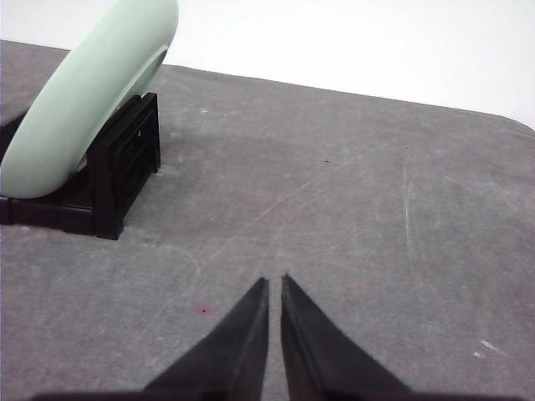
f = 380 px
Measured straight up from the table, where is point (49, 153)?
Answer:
Its height is 88 millimetres.
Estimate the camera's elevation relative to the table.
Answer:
The camera is at 208 millimetres.
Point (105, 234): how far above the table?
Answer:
Its height is 0 millimetres.
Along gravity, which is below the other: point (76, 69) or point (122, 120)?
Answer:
Point (122, 120) is lower.
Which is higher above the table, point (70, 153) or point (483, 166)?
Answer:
Point (70, 153) is higher.
